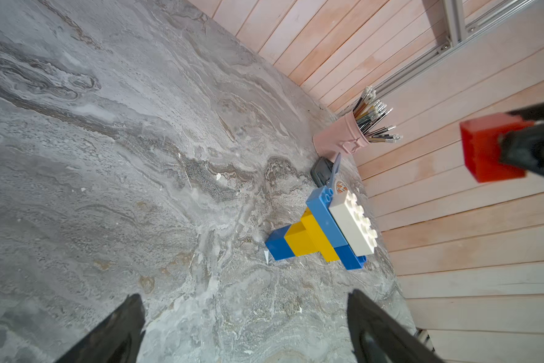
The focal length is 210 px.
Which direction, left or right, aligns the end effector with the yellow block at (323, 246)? right
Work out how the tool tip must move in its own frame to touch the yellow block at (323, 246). right by 9.6 centimetres, down by 9.2 centimetres, forward by 13.0 centimetres
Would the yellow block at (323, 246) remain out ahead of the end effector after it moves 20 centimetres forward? no
